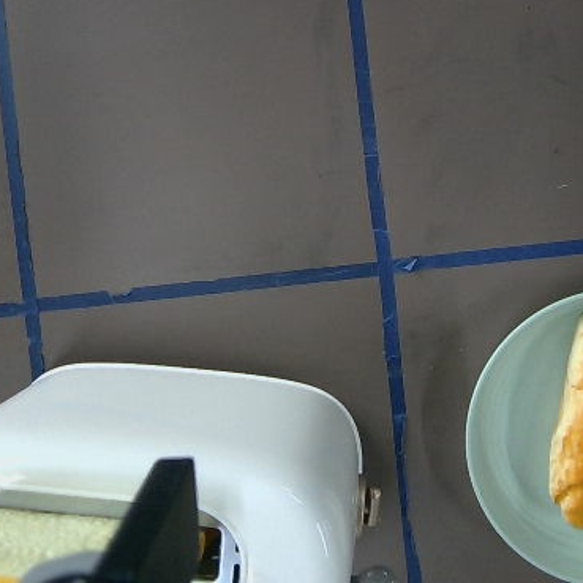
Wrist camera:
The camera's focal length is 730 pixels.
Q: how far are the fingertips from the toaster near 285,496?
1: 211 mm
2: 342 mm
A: 1: 211 mm
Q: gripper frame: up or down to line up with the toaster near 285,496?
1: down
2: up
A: 1: down
